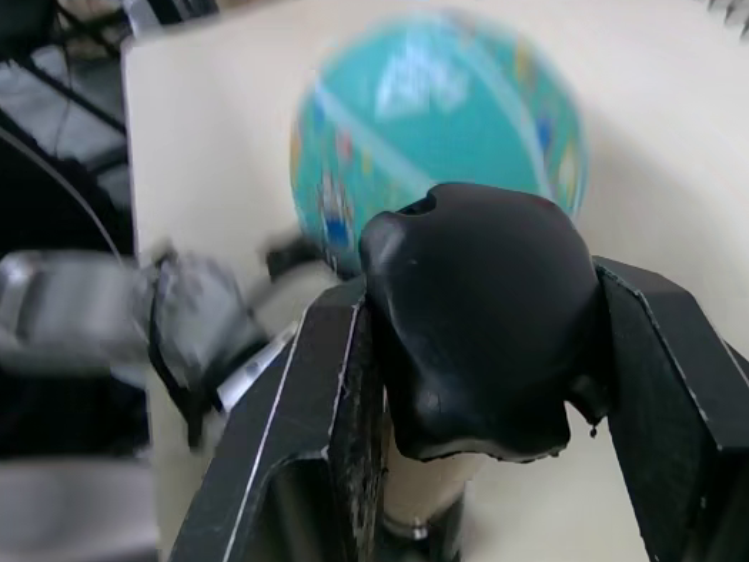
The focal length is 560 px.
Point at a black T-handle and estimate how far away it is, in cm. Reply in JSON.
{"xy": [477, 318], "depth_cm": 7.6}
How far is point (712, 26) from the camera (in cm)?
51.9
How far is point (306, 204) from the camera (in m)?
0.303
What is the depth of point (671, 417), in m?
0.064
